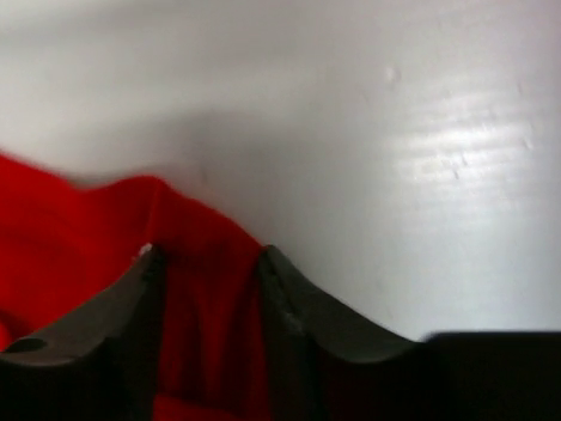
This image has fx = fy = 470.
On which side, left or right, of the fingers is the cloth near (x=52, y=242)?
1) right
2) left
2) left

